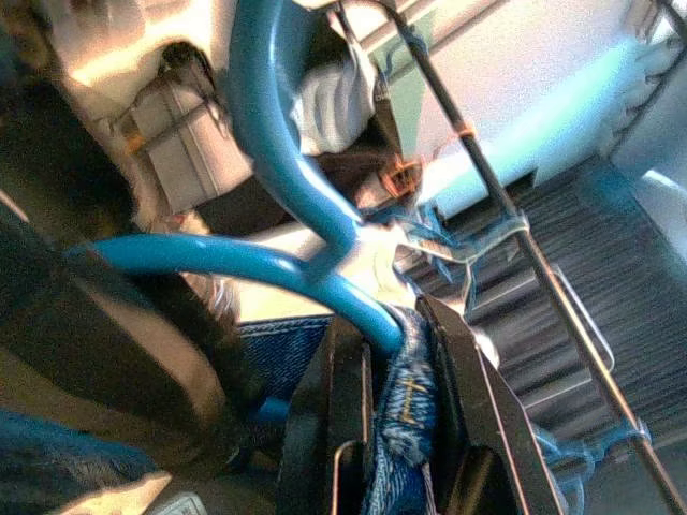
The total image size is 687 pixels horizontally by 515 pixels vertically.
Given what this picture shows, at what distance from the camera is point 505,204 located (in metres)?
0.896

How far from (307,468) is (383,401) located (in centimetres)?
1.6

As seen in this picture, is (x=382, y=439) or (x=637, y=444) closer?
(x=382, y=439)

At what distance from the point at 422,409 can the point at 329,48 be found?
0.842 m

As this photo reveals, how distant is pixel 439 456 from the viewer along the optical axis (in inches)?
2.77

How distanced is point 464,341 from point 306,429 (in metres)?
0.034

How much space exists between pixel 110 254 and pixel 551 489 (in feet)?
0.245

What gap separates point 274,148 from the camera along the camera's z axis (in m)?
0.061

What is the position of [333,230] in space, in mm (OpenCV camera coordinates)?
(-2, -3, 69)

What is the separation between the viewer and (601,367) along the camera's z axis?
0.711m

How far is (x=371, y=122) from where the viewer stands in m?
0.855

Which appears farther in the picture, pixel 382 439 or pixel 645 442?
pixel 645 442

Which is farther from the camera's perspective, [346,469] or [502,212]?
[502,212]

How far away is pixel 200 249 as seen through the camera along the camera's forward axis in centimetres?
6.8

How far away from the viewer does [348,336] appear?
80 mm

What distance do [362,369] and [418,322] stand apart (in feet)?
0.058

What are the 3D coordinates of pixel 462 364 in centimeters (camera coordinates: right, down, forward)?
(2.1, 2.0, 7.7)

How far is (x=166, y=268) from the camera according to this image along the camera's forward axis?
0.069 metres

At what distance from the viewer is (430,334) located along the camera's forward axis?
8.4 cm

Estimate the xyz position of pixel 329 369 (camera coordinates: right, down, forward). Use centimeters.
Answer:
(-0.3, 2.0, 7.4)

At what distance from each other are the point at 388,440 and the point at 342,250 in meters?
0.031
